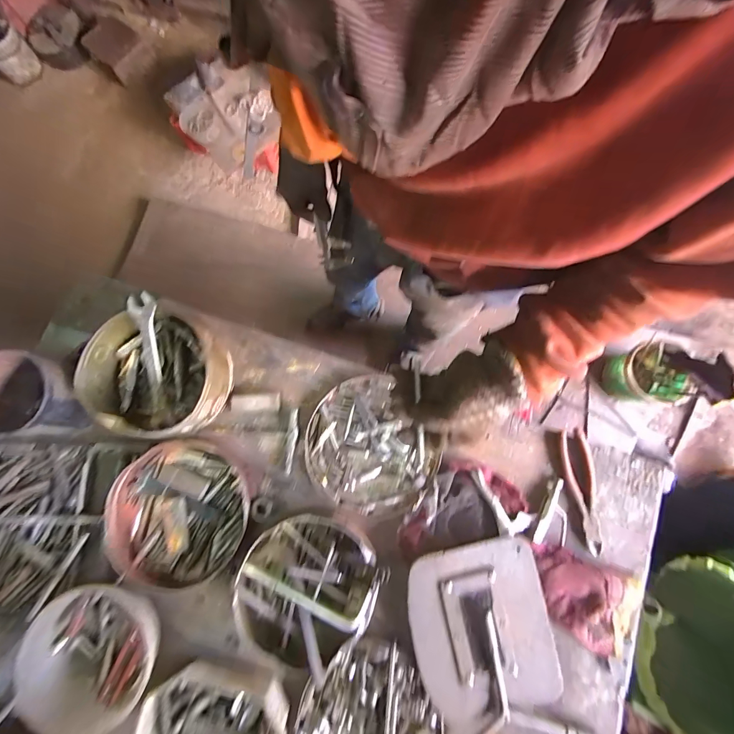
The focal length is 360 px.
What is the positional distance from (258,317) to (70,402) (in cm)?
76.1

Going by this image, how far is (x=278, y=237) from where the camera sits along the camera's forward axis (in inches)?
53.85

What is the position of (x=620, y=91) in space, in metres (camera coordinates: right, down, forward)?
(0.110, -0.119, 0.154)

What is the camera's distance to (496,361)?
37.9 cm

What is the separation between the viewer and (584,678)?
0.473m

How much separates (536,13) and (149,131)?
6.279 ft

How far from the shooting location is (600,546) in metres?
0.500

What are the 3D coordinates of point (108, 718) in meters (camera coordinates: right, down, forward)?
(-0.316, 0.431, 0.436)

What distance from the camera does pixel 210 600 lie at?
0.510m

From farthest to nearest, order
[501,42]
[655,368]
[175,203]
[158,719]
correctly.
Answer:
[175,203], [655,368], [158,719], [501,42]

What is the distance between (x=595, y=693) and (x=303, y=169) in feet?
2.780

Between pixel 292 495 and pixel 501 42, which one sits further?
pixel 292 495

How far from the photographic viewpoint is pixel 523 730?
1.526 ft

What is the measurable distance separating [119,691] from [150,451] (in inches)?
11.60

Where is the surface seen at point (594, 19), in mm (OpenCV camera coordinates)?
(78, -119, 122)

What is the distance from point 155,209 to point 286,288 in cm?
64.3

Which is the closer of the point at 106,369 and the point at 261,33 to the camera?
the point at 261,33

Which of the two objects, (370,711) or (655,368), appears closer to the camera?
(370,711)

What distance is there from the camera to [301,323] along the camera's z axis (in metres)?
1.265

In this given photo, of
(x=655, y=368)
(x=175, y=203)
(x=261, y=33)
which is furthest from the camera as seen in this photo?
(x=175, y=203)

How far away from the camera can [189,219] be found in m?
1.385

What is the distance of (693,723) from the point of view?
0.613 metres

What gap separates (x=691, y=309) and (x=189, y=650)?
2.342 feet
